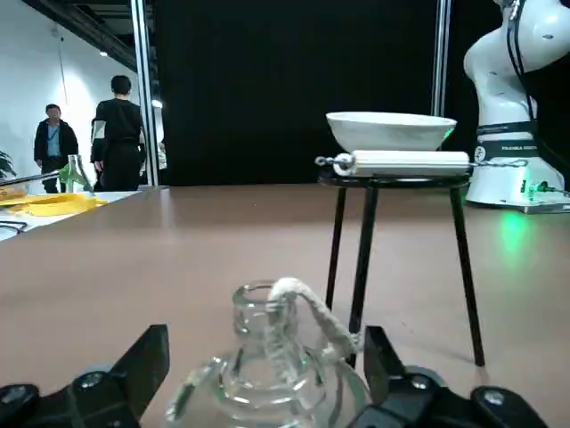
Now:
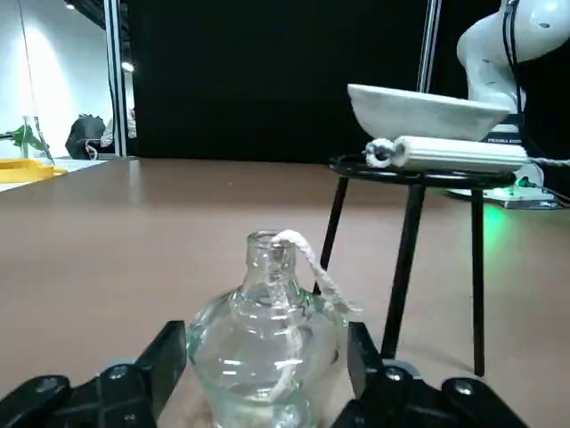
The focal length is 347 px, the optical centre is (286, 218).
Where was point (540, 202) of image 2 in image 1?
[563, 206]
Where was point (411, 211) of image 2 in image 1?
moved
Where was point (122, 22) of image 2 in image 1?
[151, 65]
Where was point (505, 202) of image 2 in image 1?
[525, 208]
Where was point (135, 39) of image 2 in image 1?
[163, 79]
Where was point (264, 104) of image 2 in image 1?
[284, 129]
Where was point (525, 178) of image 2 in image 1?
[544, 183]
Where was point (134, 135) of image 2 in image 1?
[164, 166]
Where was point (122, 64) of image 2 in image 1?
[152, 102]
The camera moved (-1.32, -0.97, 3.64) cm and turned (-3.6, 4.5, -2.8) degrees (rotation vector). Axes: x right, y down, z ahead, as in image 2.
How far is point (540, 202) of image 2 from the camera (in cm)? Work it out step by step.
Match in image 1: (563, 206)
Lens distortion: small
With the camera's turn undone = (563, 206) rotated by (3.6, -4.5, 2.8) degrees = (522, 198)
Disparity in x = 522 - 540 = -18 px
Pixels from centre = 522 - 286 = 236 px
Depth = (focal length × move right - pixels from centre × move ahead) / disparity = (347 × (-1.32) - 236 × 3.64) / (-18) = (-458.04 - 859.04) / (-18) = -1317.08 / (-18) = 73.2 cm
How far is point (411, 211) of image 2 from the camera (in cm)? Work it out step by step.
Match in image 1: it moved, so can't triangulate
Depth ≈ 13.7 cm
